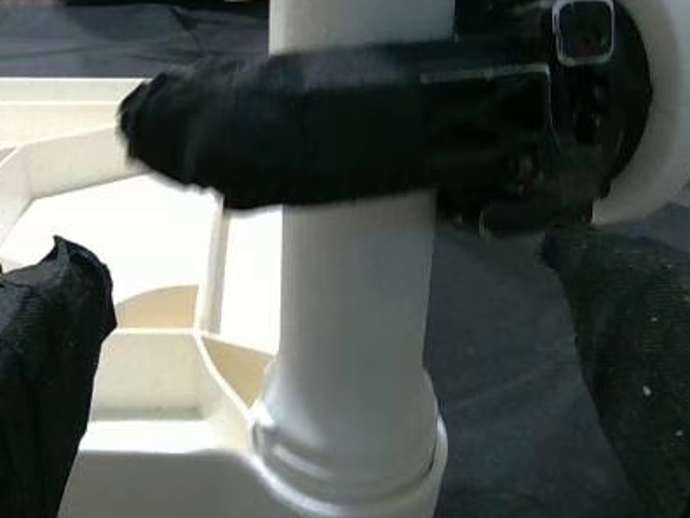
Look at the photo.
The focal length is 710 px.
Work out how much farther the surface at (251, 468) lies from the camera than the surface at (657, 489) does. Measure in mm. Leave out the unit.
102
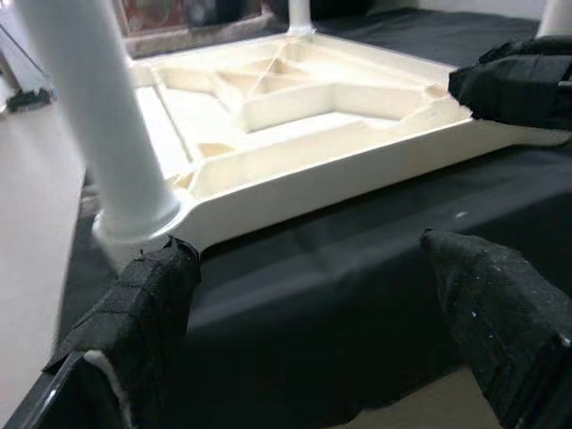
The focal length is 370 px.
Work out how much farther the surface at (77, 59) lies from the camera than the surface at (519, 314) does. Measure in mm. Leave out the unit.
77
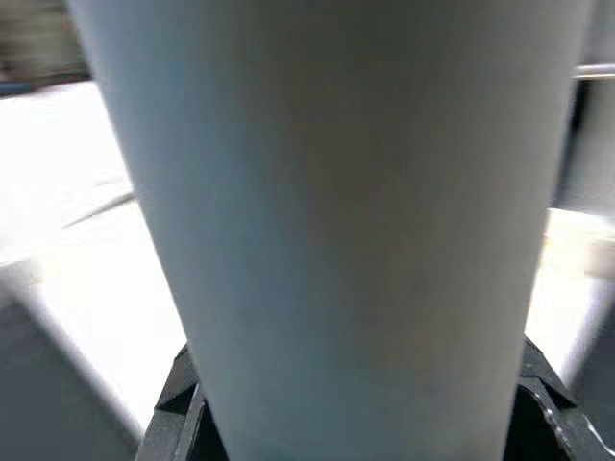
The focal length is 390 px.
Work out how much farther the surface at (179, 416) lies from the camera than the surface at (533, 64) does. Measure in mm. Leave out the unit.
20
